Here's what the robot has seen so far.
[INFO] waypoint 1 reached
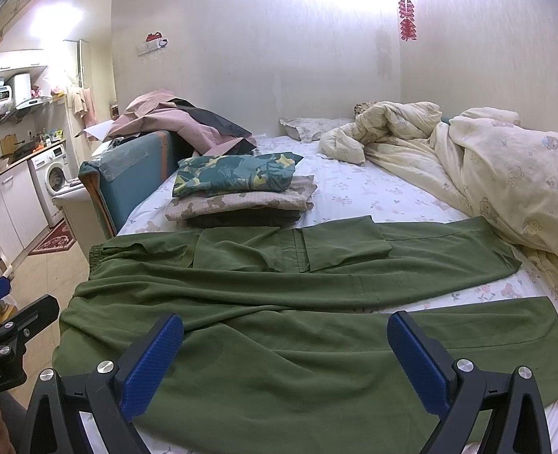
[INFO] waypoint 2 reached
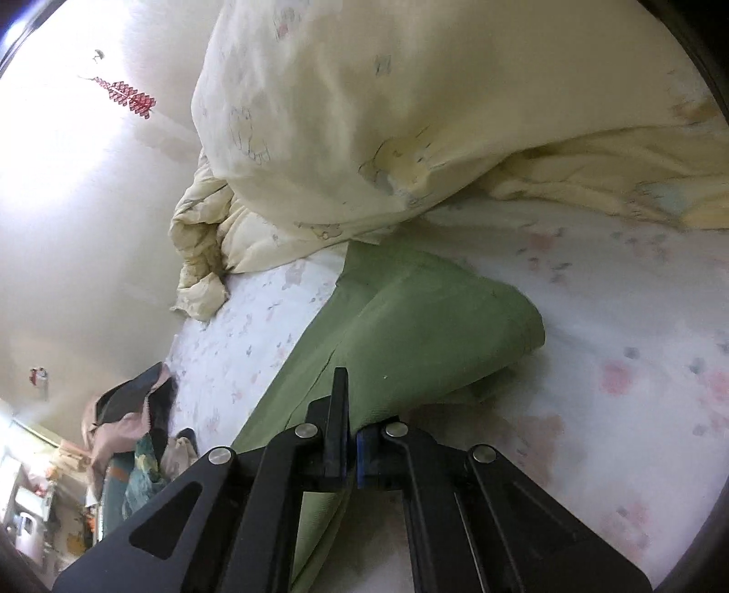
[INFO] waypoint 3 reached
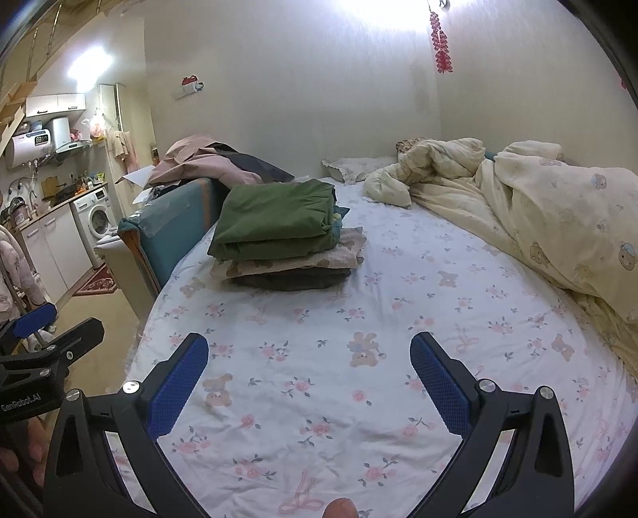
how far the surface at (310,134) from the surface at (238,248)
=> Approximately 127.5 cm.
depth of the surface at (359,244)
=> Approximately 57.2 cm.
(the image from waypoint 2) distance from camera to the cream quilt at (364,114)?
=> Approximately 11.9 cm.
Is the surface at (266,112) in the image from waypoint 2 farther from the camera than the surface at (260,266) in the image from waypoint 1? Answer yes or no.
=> No.
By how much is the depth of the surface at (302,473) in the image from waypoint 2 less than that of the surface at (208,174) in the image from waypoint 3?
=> 84.5 cm.
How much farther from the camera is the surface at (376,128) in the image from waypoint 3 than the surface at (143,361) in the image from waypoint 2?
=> 19.3 cm.
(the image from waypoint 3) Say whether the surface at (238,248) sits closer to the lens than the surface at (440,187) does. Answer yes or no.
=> Yes.
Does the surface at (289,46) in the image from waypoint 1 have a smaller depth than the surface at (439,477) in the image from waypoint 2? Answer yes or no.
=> No.
